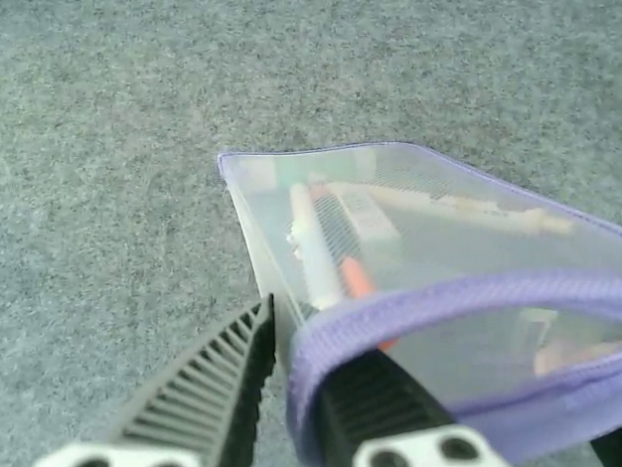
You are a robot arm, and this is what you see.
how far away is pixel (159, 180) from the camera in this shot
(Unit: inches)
Roughly 11.5 in.
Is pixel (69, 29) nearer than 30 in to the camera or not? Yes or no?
Yes.
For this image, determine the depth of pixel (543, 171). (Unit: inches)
Roughly 11.7 in.
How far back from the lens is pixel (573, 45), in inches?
Roughly 12.7 in.
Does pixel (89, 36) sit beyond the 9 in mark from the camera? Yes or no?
Yes.
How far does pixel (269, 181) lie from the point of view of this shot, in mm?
Roughly 250 mm.
